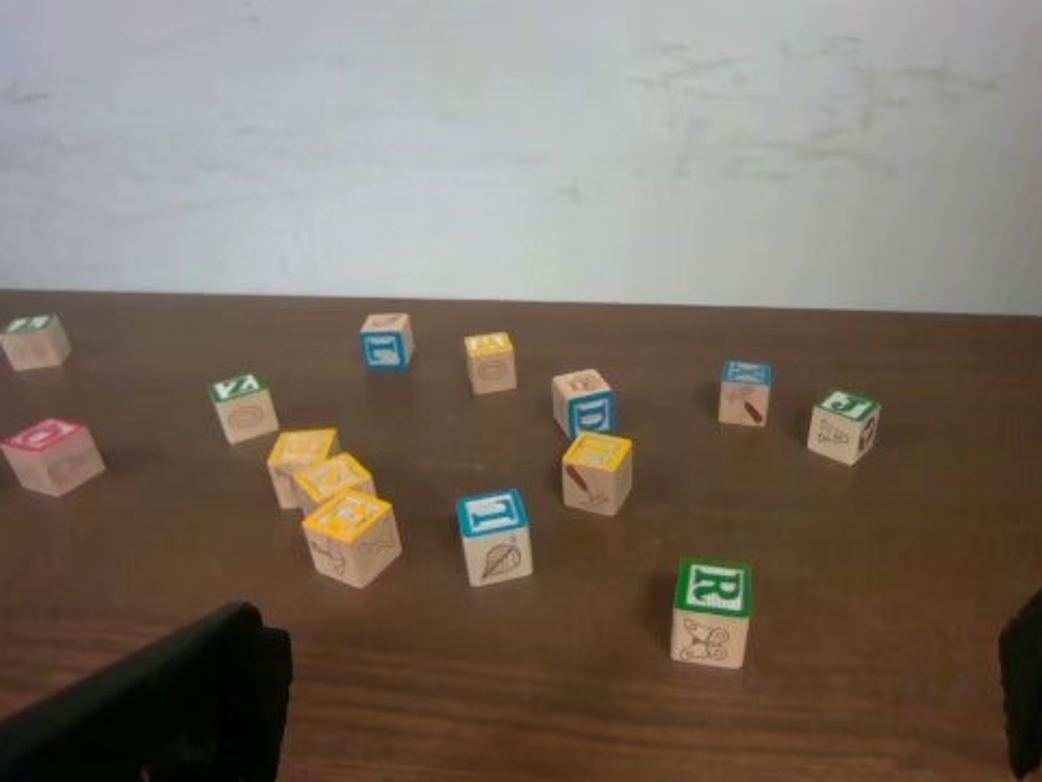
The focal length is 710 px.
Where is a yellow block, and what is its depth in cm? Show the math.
Location: (600, 448)
Edges: (571, 447), (626, 455)
Apparent size = sqrt((626 - 571)^2 + (455 - 447)^2) = 56 px
Physical size ≈ 3.1 cm
Depth = focal length * physical size / apparent size = 710 * 3.1 / 56 = 39.3 cm
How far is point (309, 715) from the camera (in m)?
0.278
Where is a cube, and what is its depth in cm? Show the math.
Location: (352, 531)
Edges: (316, 569), (390, 504)
Apparent size = sqrt((390 - 316)^2 + (569 - 504)^2) = 98 px
Physical size ≈ 4.8 cm
Depth = focal length * physical size / apparent size = 710 * 4.8 / 98 = 34.8 cm
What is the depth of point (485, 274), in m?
0.643
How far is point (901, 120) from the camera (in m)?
0.555
